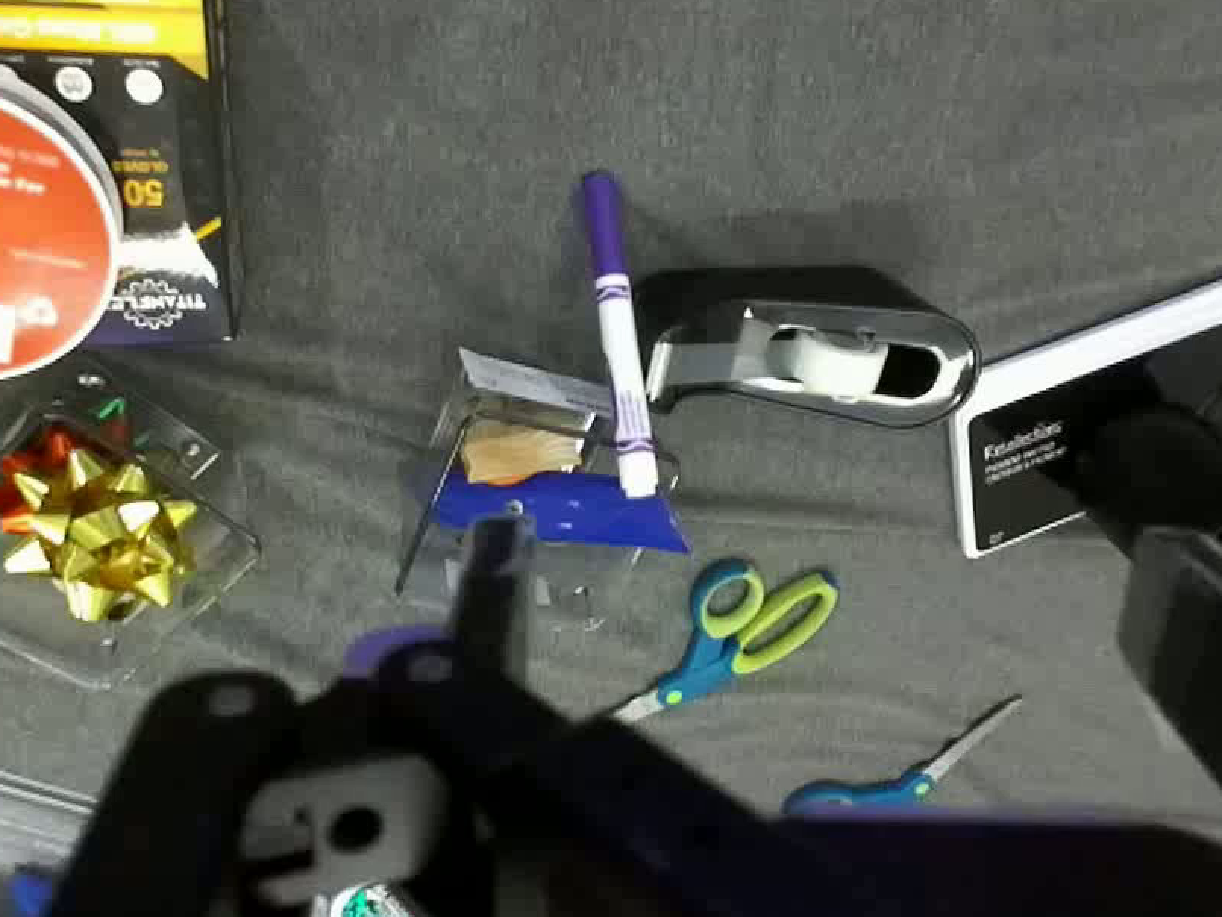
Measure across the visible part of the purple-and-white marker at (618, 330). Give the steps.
True size ≈ 14.4 cm
Edge pixels: (596, 171), (641, 496)
Apparent size = √((641 - 596)² + (496 - 171)²) = 328 px
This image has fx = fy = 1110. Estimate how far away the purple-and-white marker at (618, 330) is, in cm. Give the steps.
Depth = focal length × true size / apparent size = 1110 × 14.4 / 328 = 48.7 cm
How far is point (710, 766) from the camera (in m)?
0.715
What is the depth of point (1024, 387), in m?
0.598
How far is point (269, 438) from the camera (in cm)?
52.3
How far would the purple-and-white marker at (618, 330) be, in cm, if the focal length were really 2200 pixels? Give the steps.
Depth = focal length × true size / apparent size = 2200 × 14.4 / 328 = 96.6 cm
